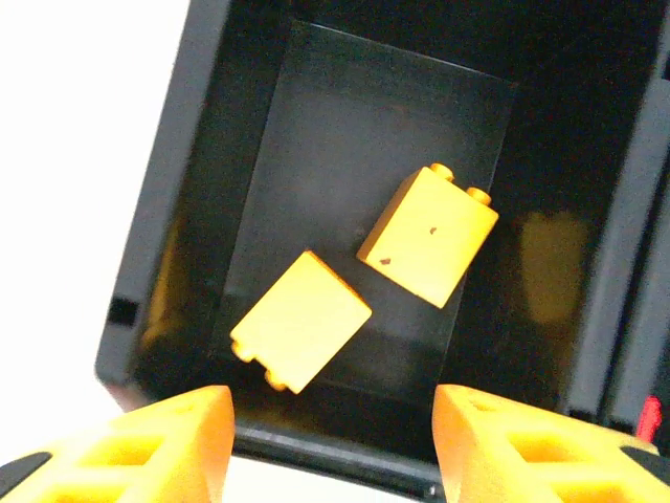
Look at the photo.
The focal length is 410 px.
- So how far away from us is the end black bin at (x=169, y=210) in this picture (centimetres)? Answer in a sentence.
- The camera is separated from the end black bin at (x=169, y=210) by 9.4 cm.
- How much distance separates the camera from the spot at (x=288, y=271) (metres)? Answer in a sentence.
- From the lens, the spot at (x=288, y=271) is about 0.140 m away.
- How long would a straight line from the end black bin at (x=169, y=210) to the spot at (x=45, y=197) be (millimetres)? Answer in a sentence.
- The end black bin at (x=169, y=210) and the spot at (x=45, y=197) sit about 112 mm from each other.
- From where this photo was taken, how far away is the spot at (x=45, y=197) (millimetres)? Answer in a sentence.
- From where the picture was taken, the spot at (x=45, y=197) is about 170 mm away.
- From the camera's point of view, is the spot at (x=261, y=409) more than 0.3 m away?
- No
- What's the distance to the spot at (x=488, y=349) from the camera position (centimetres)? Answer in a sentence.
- The camera sees the spot at (x=488, y=349) at a depth of 14.1 cm.
